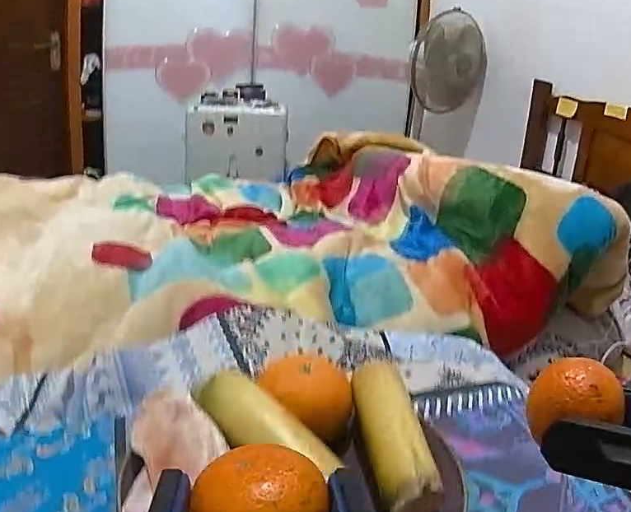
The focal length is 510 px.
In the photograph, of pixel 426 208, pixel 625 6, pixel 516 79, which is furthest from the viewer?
pixel 516 79

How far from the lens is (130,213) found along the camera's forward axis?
2.656 ft

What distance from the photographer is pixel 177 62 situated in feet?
6.26

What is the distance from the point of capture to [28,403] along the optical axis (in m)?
0.41

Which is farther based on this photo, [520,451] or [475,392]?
[475,392]

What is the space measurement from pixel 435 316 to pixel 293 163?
64.16 inches

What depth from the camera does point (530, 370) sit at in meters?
0.69

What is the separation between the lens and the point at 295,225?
0.99 metres

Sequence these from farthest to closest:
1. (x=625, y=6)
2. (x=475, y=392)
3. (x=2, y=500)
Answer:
(x=625, y=6) > (x=475, y=392) > (x=2, y=500)

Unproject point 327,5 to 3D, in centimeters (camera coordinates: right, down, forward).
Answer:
(7.6, -110.3, 202.4)

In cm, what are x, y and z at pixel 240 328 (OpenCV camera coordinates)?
(-7.2, 6.9, 48.0)

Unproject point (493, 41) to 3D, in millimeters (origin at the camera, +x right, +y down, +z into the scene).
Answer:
(721, -887, 1830)

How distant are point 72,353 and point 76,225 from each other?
0.31 meters

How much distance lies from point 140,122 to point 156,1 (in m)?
0.52

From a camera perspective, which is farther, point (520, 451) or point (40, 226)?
point (40, 226)

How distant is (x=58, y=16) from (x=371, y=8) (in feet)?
4.82

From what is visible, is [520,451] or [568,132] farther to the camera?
[568,132]

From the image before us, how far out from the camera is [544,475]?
29.4 cm

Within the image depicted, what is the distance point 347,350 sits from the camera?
1.566 feet

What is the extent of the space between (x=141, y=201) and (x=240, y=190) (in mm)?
271

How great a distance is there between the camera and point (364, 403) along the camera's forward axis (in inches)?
11.50

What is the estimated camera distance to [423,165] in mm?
895

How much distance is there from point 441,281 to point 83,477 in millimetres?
528
